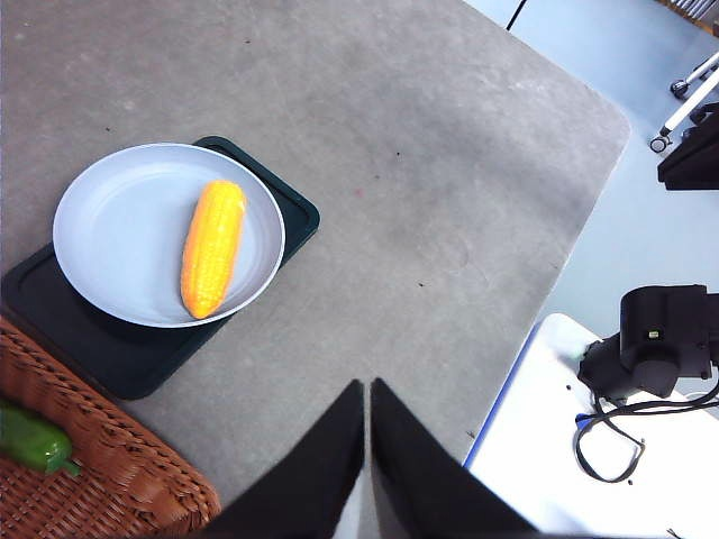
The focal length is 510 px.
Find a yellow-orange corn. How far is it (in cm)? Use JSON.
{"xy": [211, 249], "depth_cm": 47.0}
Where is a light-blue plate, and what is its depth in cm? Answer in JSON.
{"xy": [118, 209], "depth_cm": 50.5}
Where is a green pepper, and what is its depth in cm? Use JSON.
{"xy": [33, 440], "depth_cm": 35.3}
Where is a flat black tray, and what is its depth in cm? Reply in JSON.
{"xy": [125, 359], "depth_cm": 43.6}
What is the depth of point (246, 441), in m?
0.435
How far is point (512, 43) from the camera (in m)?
0.861
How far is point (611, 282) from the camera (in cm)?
178.6
